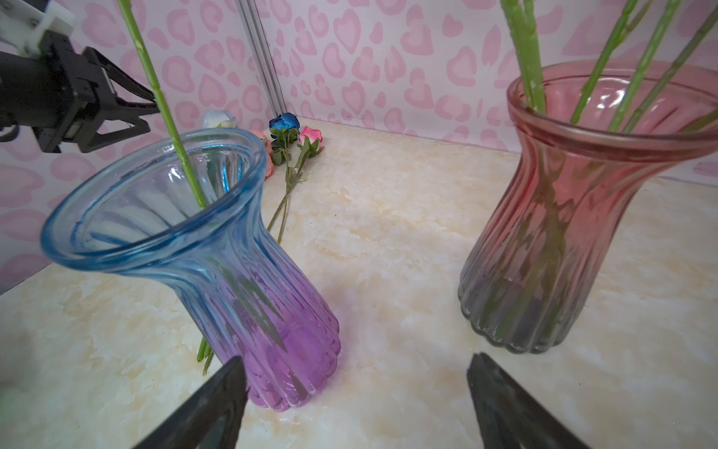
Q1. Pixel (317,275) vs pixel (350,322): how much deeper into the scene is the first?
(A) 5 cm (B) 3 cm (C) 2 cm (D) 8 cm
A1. (A) 5 cm

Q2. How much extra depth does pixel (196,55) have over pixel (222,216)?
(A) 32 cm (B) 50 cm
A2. (B) 50 cm

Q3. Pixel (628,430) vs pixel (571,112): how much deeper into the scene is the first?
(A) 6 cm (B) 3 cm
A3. (B) 3 cm

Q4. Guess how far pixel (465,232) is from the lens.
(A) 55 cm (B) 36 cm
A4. (B) 36 cm

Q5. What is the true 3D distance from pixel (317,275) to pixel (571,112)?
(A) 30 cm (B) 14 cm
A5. (A) 30 cm

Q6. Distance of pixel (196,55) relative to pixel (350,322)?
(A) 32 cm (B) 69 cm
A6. (B) 69 cm

